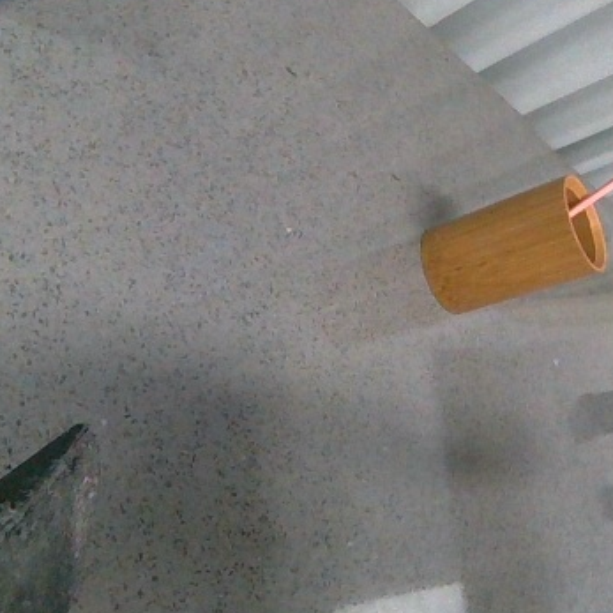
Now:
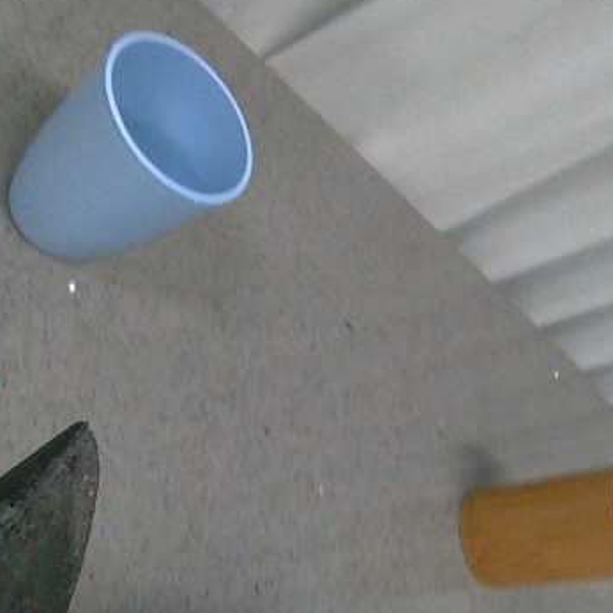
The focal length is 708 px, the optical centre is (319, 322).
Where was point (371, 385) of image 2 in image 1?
[321, 130]
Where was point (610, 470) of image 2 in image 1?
[558, 184]
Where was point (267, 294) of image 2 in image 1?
[202, 38]
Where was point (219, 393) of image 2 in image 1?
[173, 139]
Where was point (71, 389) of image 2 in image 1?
[23, 138]
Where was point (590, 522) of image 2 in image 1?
[544, 230]
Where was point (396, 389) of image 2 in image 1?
[346, 133]
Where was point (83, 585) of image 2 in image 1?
[81, 321]
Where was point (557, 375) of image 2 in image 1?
[498, 118]
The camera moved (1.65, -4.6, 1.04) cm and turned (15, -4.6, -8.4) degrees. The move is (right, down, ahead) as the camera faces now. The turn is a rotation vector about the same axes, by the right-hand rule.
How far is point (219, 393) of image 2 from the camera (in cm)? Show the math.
Same point in image 1: (173, 139)
Lens distortion: small
Corrected for the turn = (173, 139) rotated by (-15, 4.6, 8.4) degrees = (249, 315)
Shift in y = 315 − 393 = -78 px
Pixels from centre = 315 − 322 = -7 px
Depth = (focal length × move down − pixels from centre × move ahead) / shift = (708 × (-4.6) − (-7) × 1.04) / (-78) = (-3256.8 − (-7.28)) / (-78) = -3249.52 / (-78) = 41.7 cm
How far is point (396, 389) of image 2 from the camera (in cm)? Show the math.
Same point in image 1: (346, 133)
Lens distortion: small
Corrected for the turn = (346, 133) rotated by (-15, 4.6, 8.4) degrees = (415, 331)
Shift in y = 331 − 389 = -58 px
Pixels from centre = 331 − 322 = 9 px
Depth = (focal length × move down − pixels from centre × move ahead) / shift = (708 × (-4.6) − 9 × 1.04) / (-58) = (-3256.8 − 9.36) / (-58) = -3266.16 / (-58) = 56.3 cm
